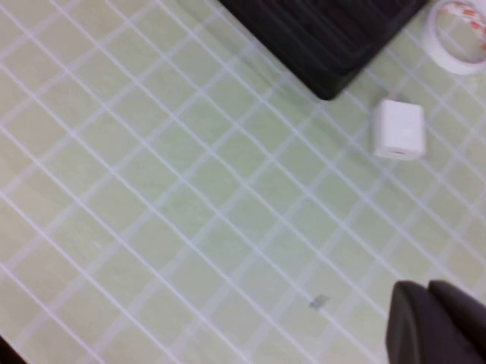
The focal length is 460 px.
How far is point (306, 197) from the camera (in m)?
0.460
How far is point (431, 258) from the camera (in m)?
0.474
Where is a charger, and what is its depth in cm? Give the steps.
Location: (399, 129)
Edges: (399, 101), (399, 159)
Apparent size = 159 − 101 = 58 px
Real size ≈ 6.1 cm
Distance = focal length × real size / apparent size = 460 × 6.1 / 58 = 48.4 cm
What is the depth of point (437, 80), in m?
0.541
